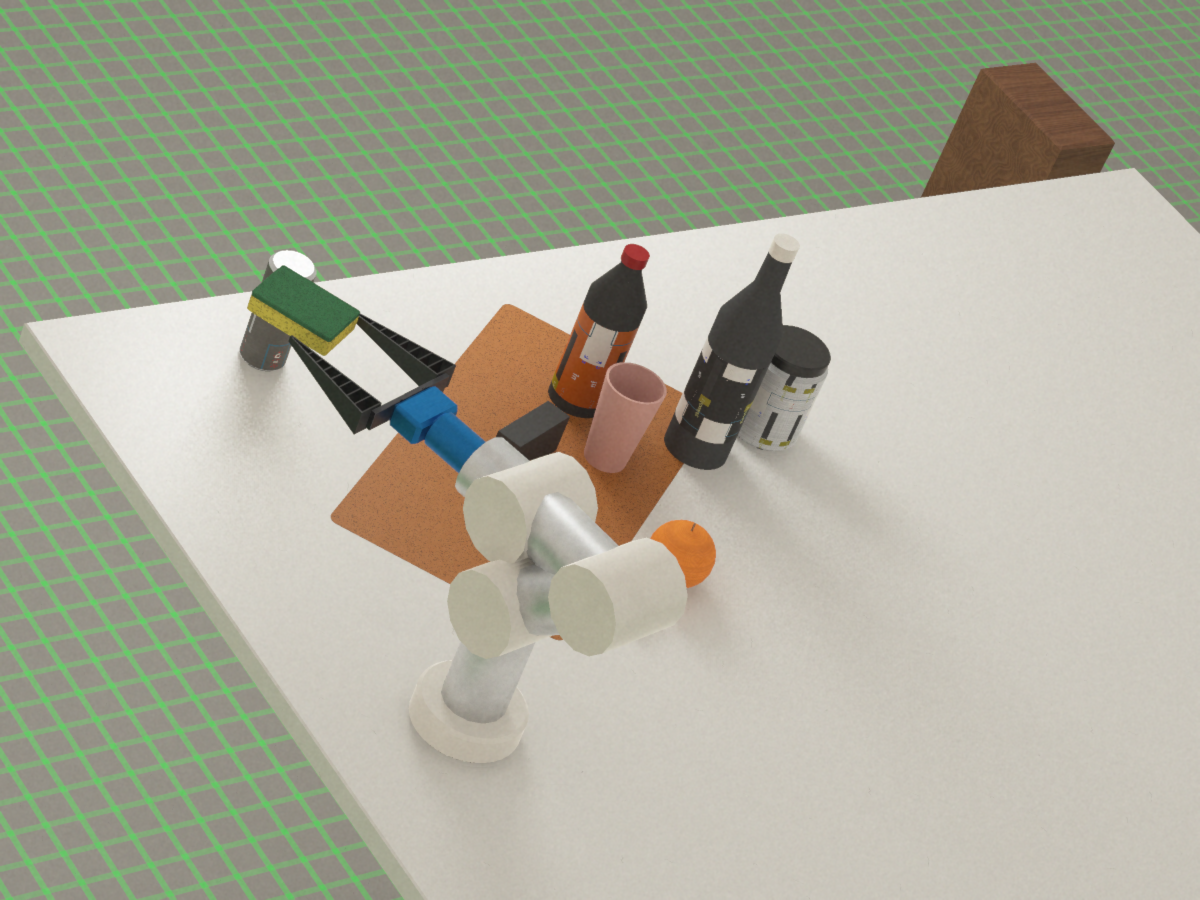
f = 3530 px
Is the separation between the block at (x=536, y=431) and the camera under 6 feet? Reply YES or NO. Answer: NO.
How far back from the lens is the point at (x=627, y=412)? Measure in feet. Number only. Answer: 12.7
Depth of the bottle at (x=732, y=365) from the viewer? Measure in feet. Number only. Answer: 12.8
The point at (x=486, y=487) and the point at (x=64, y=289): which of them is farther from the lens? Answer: point at (x=64, y=289)
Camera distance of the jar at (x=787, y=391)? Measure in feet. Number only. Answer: 13.1
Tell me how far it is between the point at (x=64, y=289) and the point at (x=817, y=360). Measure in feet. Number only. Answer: 5.0
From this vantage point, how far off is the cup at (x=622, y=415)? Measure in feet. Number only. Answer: 12.7
